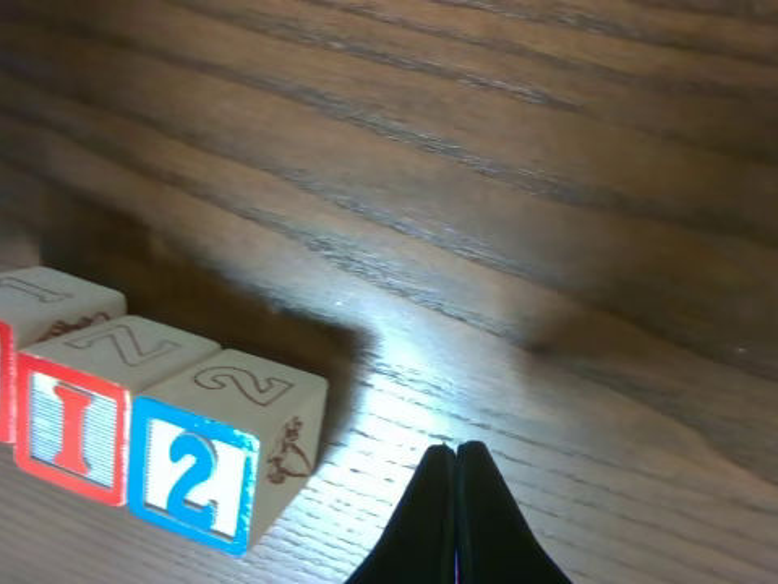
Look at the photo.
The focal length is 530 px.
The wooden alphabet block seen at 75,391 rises 3 cm from the table.
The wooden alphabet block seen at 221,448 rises 3 cm from the table.
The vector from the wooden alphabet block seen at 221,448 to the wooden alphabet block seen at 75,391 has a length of 4 cm.
